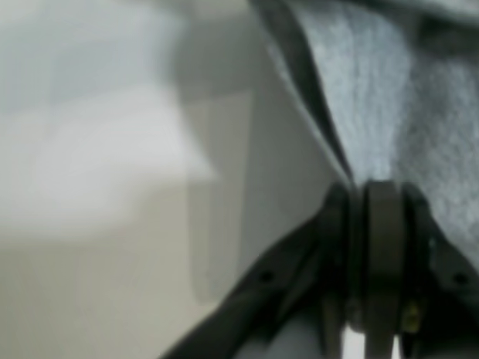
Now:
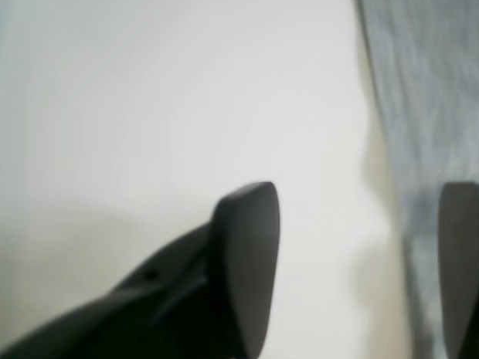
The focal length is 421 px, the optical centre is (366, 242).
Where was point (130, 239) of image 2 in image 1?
out of view
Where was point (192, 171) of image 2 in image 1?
out of view
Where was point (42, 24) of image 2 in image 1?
out of view
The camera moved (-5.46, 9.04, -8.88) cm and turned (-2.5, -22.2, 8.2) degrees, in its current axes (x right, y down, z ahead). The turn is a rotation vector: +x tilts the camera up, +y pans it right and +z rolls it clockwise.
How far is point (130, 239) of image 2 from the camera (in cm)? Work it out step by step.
Match in image 1: out of view, so can't triangulate
Depth ≈ 25.9 cm
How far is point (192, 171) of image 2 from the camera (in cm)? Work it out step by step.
Match in image 1: out of view, so can't triangulate
Depth ≈ 25.3 cm
